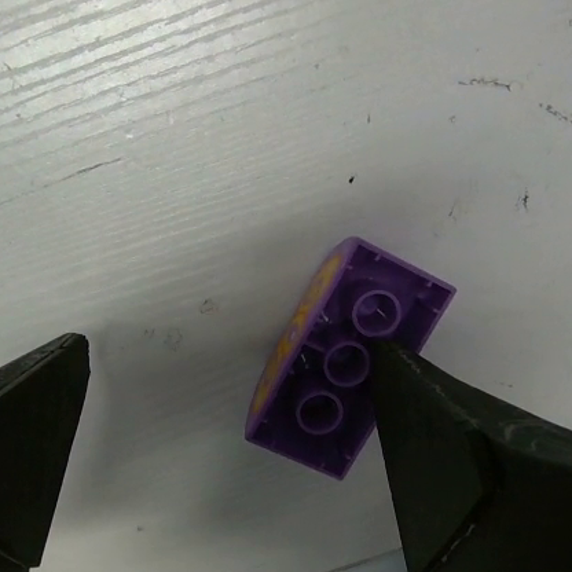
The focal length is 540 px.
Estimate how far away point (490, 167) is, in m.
0.16
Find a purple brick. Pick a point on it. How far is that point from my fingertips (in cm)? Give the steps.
Where the fingertips would meet: at (225, 349), depth ≈ 14.9 cm
Purple brick: at (312, 417), depth ≈ 15.1 cm
Ahead = object depth - fingertip depth = 15.1 - 14.9 = 0.2 cm
Right of the fingertips ≈ 2.4 cm
Down from the fingertips ≈ 1.9 cm
Total distance = sqrt(ahead^2 + right^2 + down^2) = sqrt(0.2^2 + 2.4^2 + 1.9^2) = 3.1 cm
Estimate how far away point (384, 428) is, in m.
0.13
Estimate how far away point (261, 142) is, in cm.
15.2
